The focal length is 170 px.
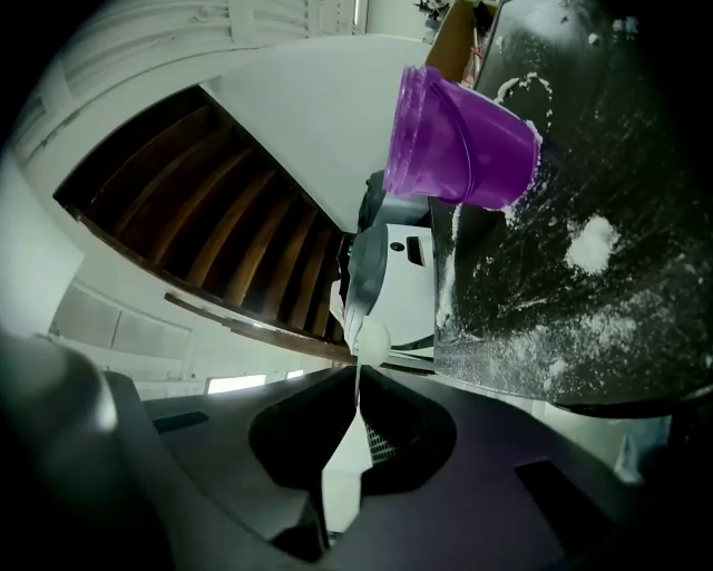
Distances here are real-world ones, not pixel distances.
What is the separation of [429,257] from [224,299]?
113.1 centimetres

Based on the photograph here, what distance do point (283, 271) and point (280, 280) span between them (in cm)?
8.1

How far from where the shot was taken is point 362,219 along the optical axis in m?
1.09

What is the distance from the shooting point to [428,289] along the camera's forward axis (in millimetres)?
506

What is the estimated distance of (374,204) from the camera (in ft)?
3.24

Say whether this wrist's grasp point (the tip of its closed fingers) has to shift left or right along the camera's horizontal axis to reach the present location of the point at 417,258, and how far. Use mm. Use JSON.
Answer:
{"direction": "right", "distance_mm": 202}

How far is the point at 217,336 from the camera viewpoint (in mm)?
1623

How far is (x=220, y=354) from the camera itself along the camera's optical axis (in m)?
1.67

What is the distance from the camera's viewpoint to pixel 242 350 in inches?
83.29

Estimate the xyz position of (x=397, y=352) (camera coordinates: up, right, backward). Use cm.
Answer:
(-28.9, 15.8, -67.4)

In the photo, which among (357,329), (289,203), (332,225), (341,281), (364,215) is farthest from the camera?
(332,225)

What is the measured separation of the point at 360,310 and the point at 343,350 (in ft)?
3.70

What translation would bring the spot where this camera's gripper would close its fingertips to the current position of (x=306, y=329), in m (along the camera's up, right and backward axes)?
(-0.370, -0.493, -1.413)

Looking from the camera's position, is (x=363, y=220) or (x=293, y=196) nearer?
(x=363, y=220)

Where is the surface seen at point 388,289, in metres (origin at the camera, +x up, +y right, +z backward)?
(-0.014, 0.086, -0.506)

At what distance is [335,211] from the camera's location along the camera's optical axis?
5.688 feet

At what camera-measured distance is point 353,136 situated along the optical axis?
3.436ft

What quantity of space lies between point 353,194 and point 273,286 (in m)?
1.12

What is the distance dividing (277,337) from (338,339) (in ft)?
2.01

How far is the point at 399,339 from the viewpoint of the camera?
59.4cm

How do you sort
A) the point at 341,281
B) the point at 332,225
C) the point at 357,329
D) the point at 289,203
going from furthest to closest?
the point at 332,225 → the point at 289,203 → the point at 341,281 → the point at 357,329

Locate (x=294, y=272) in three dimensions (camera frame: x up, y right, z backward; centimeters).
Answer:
(10.3, -56.0, -138.7)

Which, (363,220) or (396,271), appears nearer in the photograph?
(396,271)

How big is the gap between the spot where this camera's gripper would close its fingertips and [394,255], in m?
0.49

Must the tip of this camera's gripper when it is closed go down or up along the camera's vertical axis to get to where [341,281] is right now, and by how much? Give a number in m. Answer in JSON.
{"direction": "up", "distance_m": 0.066}

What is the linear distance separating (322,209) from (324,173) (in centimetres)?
41.8

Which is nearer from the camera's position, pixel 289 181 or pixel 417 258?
pixel 417 258
